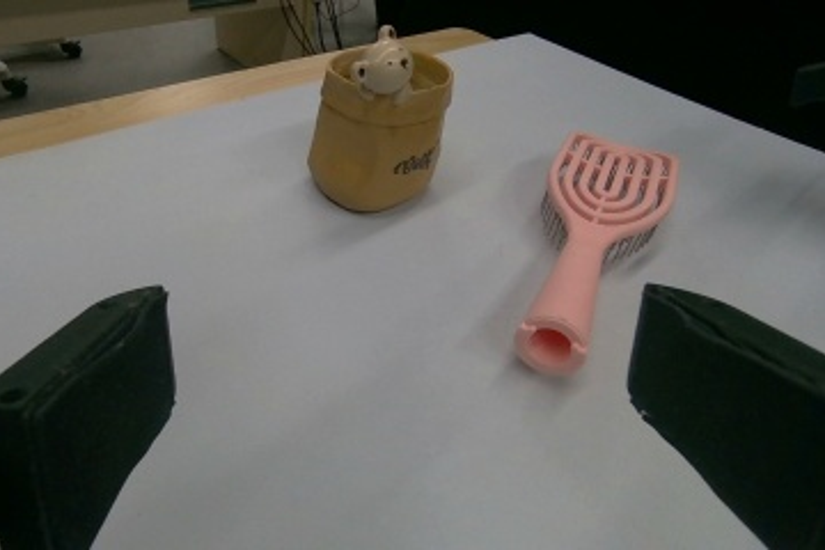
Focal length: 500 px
true width of the small tan paper-like pouch at <381, 129> (cm) = 7.4
camera-to-small tan paper-like pouch at <381, 129> distance (cm) = 27.6
3D dist the little pale figurine at <383, 65> to the pink hairbrush at <587, 234> (cm) = 14.7
